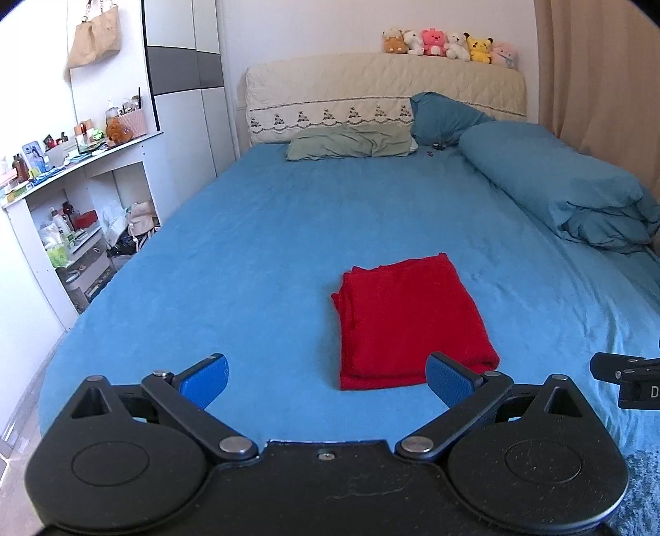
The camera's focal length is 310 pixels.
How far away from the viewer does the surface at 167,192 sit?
111.7 centimeters
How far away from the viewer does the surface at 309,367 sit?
37.5 centimeters
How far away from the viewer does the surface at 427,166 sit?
118.4 centimeters
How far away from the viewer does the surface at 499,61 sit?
128.7 centimeters
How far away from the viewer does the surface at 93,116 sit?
86.6 centimeters
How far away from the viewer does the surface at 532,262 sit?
55.4 centimeters
